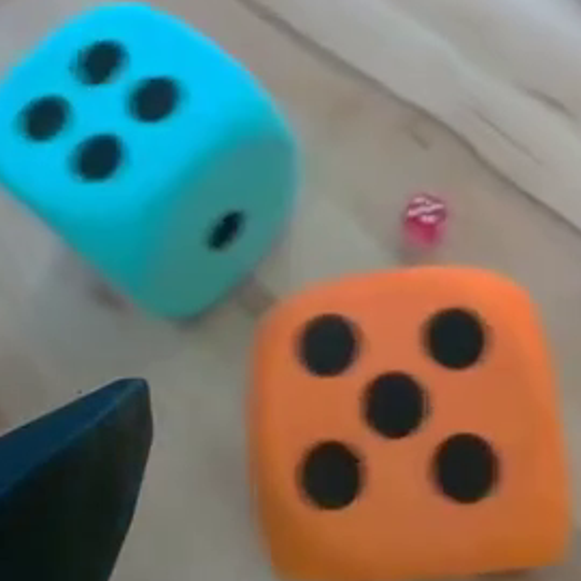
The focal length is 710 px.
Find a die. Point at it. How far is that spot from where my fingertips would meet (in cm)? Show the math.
Where the fingertips would meet: at (421, 416), depth ≈ 10.9 cm
Die: at (401, 424), depth ≈ 17.3 cm
Forward = object depth − fingertip depth = 17.3 − 10.9 = 6.4 cm
Right of the fingertips ≈ 0.1 cm
Down from the fingertips ≈ 1.3 cm
Total distance = √(forward² + right² + down²) = √(6.4² + 0.1² + 1.3²) = 6.5 cm
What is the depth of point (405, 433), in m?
0.172
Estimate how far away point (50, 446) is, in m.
0.080
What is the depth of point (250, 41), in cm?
32.0
